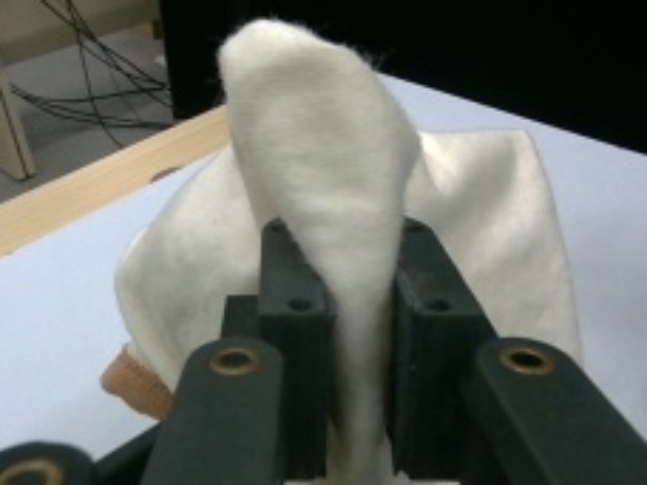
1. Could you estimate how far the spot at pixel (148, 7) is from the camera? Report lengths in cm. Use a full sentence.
Seen from the camera, the spot at pixel (148, 7) lies at a depth of 177.6 cm.
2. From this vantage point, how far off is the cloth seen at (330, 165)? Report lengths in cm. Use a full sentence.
The scene depth at the cloth seen at (330, 165) is 9.3 cm.
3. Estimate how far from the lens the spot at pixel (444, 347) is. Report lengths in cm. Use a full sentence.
The distance between the lens and the spot at pixel (444, 347) is 7.9 cm.
